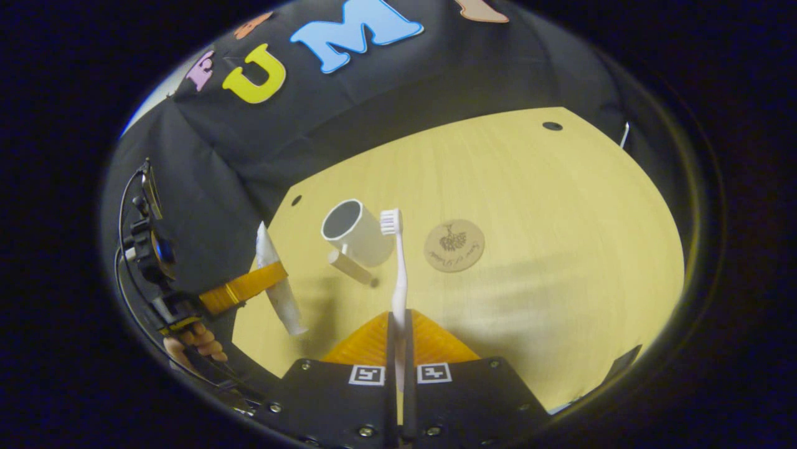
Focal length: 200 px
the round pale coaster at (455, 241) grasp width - 3.7 in
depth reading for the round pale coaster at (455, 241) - 11.9 in
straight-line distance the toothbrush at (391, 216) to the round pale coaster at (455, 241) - 6.7 in
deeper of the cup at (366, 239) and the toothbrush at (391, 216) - the cup
